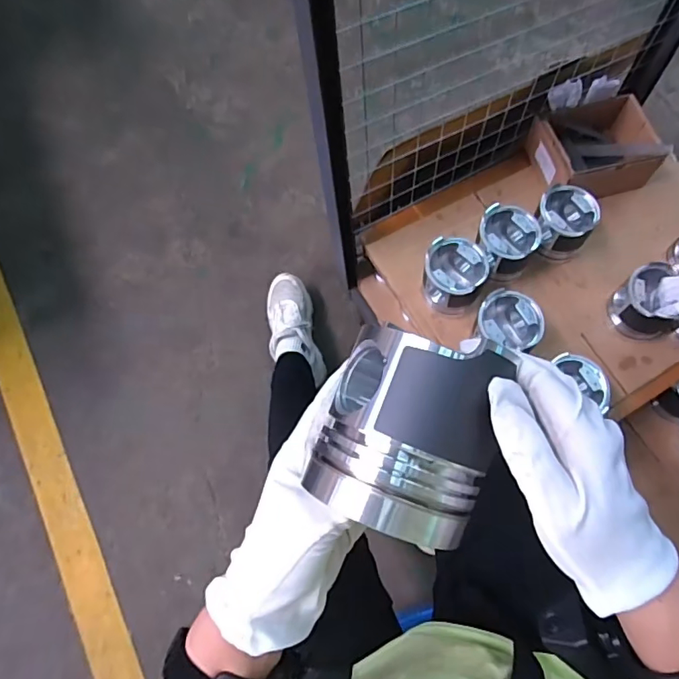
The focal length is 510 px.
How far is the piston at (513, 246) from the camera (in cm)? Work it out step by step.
Edge pixels: (506, 204), (506, 281)
Actual size ≈ 12.7 cm
Size in the image = 281 - 204 = 77 px
Depth = focal length * actual size / size in the image = 510 * 12.7 / 77 = 84.1 cm
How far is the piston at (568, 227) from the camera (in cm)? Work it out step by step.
Edge pixels: (566, 184), (566, 259)
Actual size ≈ 12.6 cm
Size in the image = 259 - 184 = 75 px
Depth = focal length * actual size / size in the image = 510 * 12.6 / 75 = 85.7 cm
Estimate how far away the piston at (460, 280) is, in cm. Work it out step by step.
Edge pixels: (456, 237), (456, 314)
Actual size ≈ 12.5 cm
Size in the image = 314 - 237 = 77 px
Depth = focal length * actual size / size in the image = 510 * 12.5 / 77 = 82.8 cm
